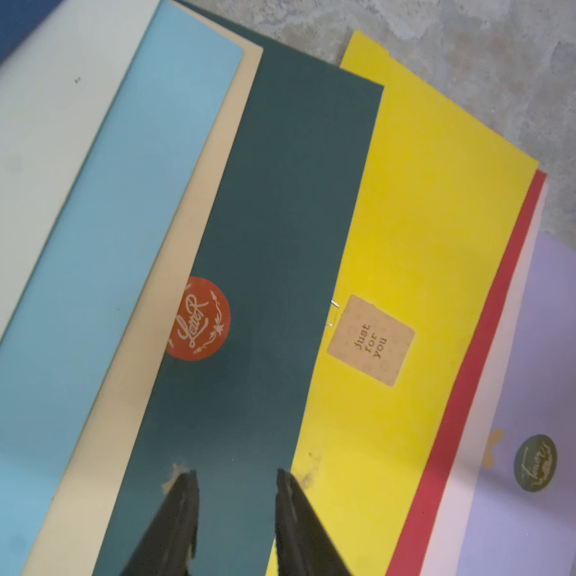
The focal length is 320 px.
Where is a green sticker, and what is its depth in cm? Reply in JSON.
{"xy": [537, 454], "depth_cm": 17.4}
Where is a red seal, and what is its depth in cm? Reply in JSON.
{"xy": [204, 315], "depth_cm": 12.8}
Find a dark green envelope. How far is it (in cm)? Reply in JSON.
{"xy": [227, 404], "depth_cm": 13.2}
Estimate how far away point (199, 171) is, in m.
0.12
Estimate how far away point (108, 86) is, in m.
0.11
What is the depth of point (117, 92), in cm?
11.5
